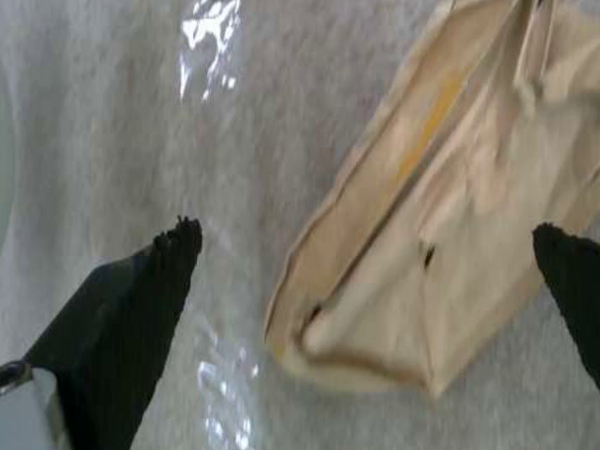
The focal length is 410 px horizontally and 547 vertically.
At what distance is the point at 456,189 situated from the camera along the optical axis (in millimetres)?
164

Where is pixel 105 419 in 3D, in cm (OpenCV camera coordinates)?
(-3.6, 2.7, 7.9)

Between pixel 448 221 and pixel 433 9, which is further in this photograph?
pixel 433 9

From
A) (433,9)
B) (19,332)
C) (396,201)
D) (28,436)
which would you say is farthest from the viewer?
(19,332)

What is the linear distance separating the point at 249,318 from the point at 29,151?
261 mm

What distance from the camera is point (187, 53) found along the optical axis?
0.303 m

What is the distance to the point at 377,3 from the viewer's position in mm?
238

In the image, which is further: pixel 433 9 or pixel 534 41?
pixel 433 9

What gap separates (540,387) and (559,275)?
105 mm

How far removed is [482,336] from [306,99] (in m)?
0.144

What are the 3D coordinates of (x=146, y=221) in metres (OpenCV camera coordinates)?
(-0.113, -0.002, 0.317)

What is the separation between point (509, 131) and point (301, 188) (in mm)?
126

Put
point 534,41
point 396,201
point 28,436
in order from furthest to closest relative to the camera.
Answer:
1. point 396,201
2. point 534,41
3. point 28,436

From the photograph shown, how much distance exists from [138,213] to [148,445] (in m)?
0.129

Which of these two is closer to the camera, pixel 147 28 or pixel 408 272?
pixel 408 272

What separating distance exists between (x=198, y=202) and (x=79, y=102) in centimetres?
14.8

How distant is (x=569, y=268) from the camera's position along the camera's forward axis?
10.4 centimetres

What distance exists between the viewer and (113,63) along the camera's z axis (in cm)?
34.2

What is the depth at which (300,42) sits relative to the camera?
25.9 centimetres

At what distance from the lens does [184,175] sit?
0.299 m

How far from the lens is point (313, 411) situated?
249 millimetres

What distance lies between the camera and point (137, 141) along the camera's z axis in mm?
324

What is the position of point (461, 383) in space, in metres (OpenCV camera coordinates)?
(0.085, 0.062, 0.208)
